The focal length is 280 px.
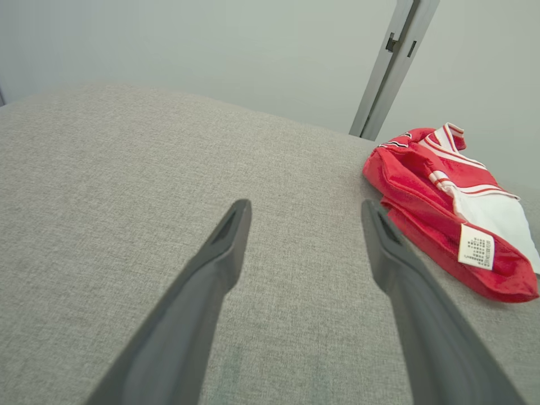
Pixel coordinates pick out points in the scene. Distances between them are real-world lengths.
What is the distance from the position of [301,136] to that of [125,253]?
257 mm

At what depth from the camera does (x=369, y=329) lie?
7.06 inches

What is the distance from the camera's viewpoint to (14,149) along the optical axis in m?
0.260

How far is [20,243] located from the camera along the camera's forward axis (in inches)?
7.50

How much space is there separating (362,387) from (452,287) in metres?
0.116

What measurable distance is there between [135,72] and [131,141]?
514mm

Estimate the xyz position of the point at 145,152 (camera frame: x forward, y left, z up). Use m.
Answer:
(0.281, 0.122, 0.050)

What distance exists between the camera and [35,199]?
0.715 ft

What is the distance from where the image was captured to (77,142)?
10.97 inches

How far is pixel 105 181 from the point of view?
24.2 cm

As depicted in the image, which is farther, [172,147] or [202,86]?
[202,86]

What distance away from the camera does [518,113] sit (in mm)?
609

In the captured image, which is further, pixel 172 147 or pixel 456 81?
pixel 456 81

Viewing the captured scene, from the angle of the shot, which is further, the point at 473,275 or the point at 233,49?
the point at 233,49

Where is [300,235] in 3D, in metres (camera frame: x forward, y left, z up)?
(0.228, -0.026, -0.027)

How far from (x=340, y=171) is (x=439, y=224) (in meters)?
0.123

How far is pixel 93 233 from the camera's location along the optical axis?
0.204 metres

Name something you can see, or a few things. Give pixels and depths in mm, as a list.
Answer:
- garment (432, 208): 222 mm
